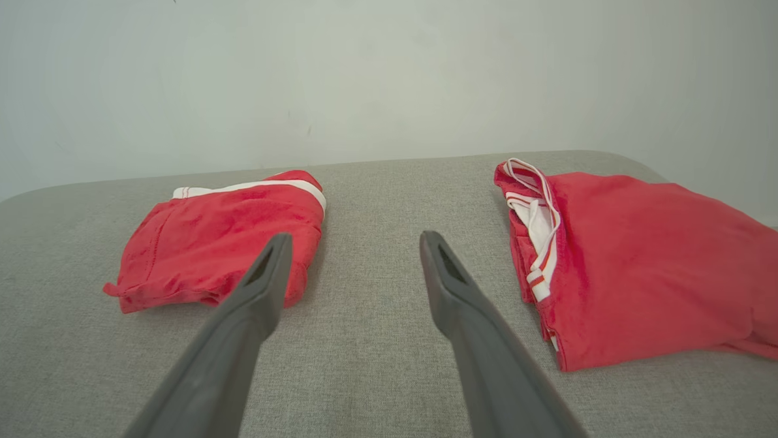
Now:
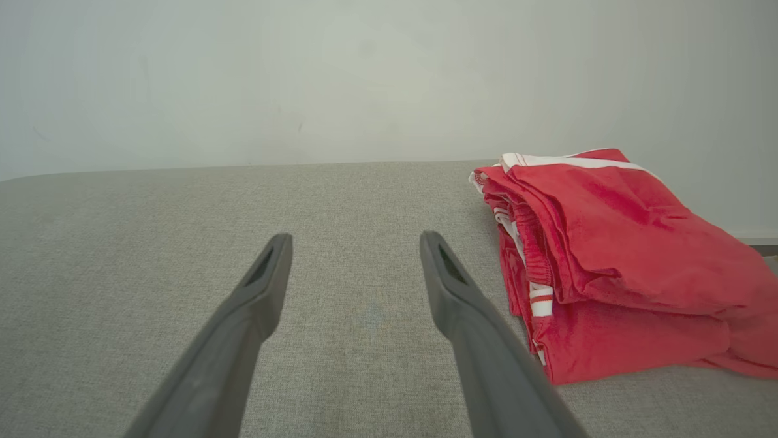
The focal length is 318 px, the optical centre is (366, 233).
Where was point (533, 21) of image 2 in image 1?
[539, 13]
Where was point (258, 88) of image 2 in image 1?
[268, 93]
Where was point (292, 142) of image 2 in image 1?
[302, 145]
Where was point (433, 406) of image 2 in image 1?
[445, 394]
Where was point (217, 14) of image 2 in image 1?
[227, 23]
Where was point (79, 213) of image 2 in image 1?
[100, 218]
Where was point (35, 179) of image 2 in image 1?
[58, 189]
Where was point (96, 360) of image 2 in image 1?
[117, 354]
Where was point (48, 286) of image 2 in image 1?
[71, 286]
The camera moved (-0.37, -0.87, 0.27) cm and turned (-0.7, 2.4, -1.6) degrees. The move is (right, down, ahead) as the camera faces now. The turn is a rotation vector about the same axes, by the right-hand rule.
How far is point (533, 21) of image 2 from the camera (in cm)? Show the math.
Same point in image 1: (539, 13)
Lens distortion: small
Corrected for the turn = (539, 13) rotated by (0.7, -2.4, 1.6) degrees = (529, 17)
Shift in x = 529 − 533 = -4 px, too small to triangulate
Depth by eye ≈ 49.3 cm
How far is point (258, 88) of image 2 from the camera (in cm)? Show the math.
Same point in image 1: (268, 93)
Lens distortion: small
Corrected for the turn = (268, 93) rotated by (0.7, -2.4, 1.6) degrees = (257, 83)
Shift in y = 83 − 88 = -5 px, too small to triangulate
Depth by eye ≈ 58.0 cm
